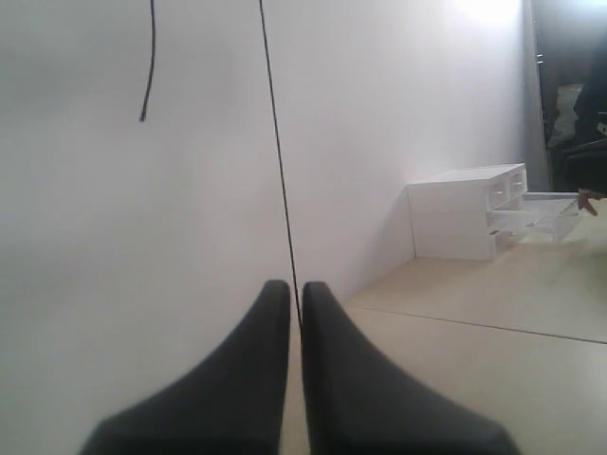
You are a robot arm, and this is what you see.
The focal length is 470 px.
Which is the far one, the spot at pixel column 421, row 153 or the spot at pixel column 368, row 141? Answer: the spot at pixel column 421, row 153
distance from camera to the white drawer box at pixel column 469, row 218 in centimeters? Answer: 133 cm
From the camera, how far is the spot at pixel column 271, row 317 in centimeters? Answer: 9 cm
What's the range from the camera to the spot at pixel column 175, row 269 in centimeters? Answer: 81 cm
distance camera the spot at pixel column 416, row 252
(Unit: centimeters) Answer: 146 cm
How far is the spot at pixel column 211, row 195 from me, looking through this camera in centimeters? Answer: 86 cm
